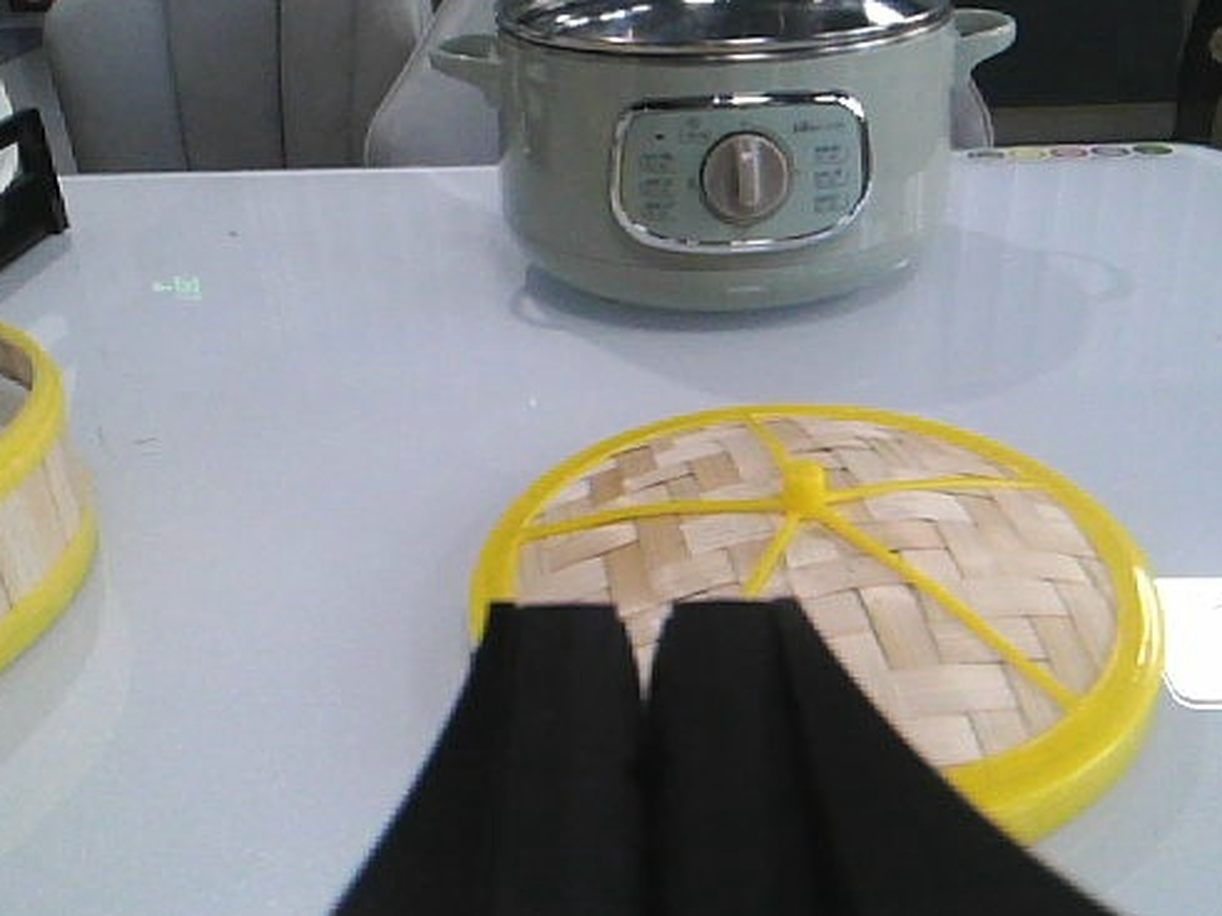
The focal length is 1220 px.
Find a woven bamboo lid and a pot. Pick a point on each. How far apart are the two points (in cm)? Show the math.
Woven bamboo lid: at (979, 596), depth: about 36.4 cm
Pot: at (725, 105), depth: about 54.9 cm
Difference in the image plane: about 19.4 cm
Depth difference = 54.9 - 36.4 = 18.5 cm
Straight-line distance = sqrt(difference in the image plane^2 + depth difference^2) = sqrt(19.4^2 + 18.5^2) = 26.8 cm
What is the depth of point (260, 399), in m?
0.566
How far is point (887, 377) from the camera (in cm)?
56.2
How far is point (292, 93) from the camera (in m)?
1.515
